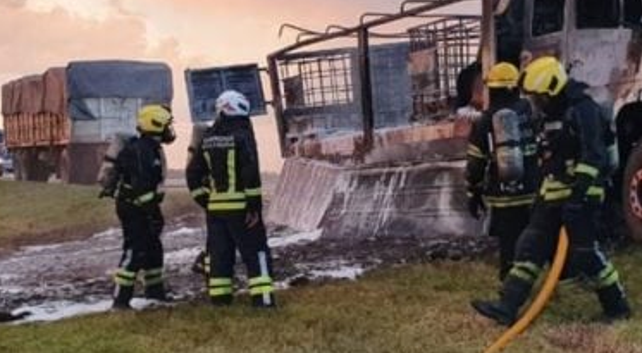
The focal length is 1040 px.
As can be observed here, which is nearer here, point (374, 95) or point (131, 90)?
point (374, 95)

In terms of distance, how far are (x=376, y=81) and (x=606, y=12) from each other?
4050mm

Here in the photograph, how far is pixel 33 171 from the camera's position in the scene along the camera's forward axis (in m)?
33.0

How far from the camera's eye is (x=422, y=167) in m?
12.0

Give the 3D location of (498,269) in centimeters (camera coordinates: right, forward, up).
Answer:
(159, 945, -83)

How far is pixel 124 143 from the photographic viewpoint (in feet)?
30.7

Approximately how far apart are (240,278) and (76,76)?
19615 millimetres

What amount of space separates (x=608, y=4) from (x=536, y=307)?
3.74m

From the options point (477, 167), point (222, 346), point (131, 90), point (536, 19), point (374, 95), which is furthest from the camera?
point (131, 90)

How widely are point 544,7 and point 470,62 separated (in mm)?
1499

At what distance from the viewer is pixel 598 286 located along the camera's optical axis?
7.27 m

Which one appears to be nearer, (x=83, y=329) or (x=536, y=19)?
(x=83, y=329)

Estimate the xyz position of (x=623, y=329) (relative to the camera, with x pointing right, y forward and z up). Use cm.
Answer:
(199, 698, -101)

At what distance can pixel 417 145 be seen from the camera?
39.6 ft

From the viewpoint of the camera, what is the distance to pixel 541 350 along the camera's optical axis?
6564 mm

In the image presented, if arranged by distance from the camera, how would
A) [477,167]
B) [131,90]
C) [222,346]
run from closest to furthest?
[222,346] < [477,167] < [131,90]

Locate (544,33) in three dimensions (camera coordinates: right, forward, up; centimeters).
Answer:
(218, 1019, 140)

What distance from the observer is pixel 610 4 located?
375 inches

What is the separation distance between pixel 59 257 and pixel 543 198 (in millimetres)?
9576

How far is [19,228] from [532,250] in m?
14.5

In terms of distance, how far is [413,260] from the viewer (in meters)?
10.7

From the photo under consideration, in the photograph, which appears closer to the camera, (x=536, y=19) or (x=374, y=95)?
(x=536, y=19)

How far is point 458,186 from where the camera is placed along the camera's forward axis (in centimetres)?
1150
